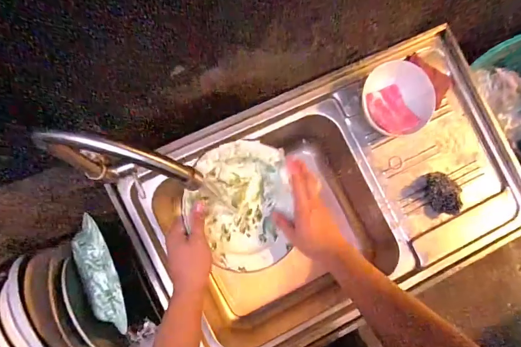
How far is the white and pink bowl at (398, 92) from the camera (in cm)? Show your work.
Edge pixels: (397, 59), (397, 136)
True size ≈ 15.7 cm
Size in the image = 136 - 59 = 77 px
Focal length ≈ 350 px
Depth = focal length · true size / size in the image = 350 · 15.7 / 77 = 71.4 cm
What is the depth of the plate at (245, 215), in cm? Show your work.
Edge pixels: (238, 139), (238, 272)
True size ≈ 22.5 cm
Size in the image = 272 - 139 = 133 px
Depth = focal length · true size / size in the image = 350 · 22.5 / 133 = 59.2 cm
